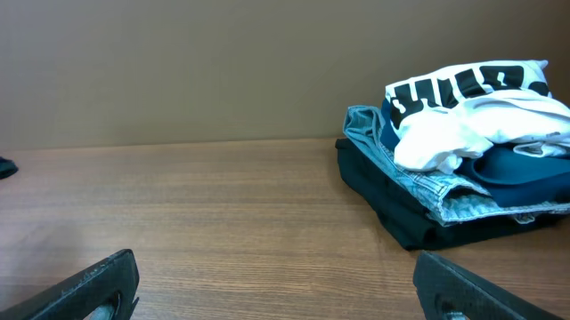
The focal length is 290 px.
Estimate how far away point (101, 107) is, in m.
0.628
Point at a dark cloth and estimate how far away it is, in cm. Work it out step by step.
Position in the image: (525, 180)
Edges: (513, 151), (513, 205)
Size in the image = 205 − 151 = 54 px
Real size ≈ 5.6 cm
Distance = focal length × real size ÷ size in the image = 290 × 5.6 ÷ 54 = 30.1 cm
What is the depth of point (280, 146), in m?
0.598
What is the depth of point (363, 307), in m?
0.269
